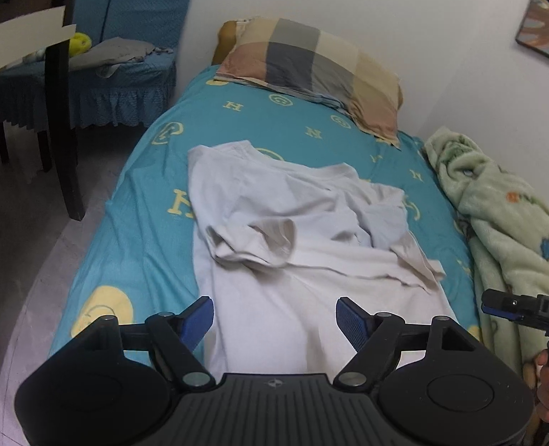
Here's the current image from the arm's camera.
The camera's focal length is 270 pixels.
> The checked pillow at pixel x=316, y=71: less than 190 centimetres from camera? Write 1 for yes and 0 for no.
1
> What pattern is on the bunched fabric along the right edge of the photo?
It has rows of small dark leaf-like marks on a pale green background.
> Now determine: the point at pixel x=94, y=82 or the point at pixel x=308, y=246, which is farther from the camera? Tell me briefly.
That would be the point at pixel x=94, y=82.
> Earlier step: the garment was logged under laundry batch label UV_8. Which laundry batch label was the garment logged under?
The garment was logged under laundry batch label UV_8.
> I'm trying to figure out if the surface at x=322, y=234 or the pale green blanket at pixel x=501, y=218 is closer to the camera. Which? Tell me briefly.
The surface at x=322, y=234 sits closer.
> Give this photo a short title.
Robot gripper above rumpled laundry on a bed
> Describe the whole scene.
A rumpled white garment lies on a bed covered with a teal patterned sheet, with a checked pillow at the far end. A pale green patterned fabric is bunched along the right side, and two dark gripper fingers reach in from the bottom. At the upper left there is a dark wooden post and something covered in blue fabric.
